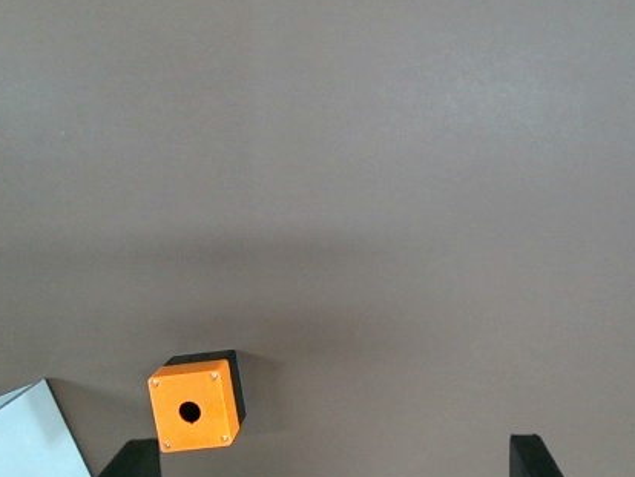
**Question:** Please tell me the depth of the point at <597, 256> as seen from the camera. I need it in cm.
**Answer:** Close to 58.5 cm.

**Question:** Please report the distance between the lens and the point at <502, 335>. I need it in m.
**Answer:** The point at <502, 335> sits about 0.609 m away.

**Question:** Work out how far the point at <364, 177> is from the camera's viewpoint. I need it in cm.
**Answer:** 60.4 cm from the camera.

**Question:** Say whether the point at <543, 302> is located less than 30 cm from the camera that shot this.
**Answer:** no

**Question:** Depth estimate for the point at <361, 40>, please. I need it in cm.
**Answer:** That's 58.5 cm.

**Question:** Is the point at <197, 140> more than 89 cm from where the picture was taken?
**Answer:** no

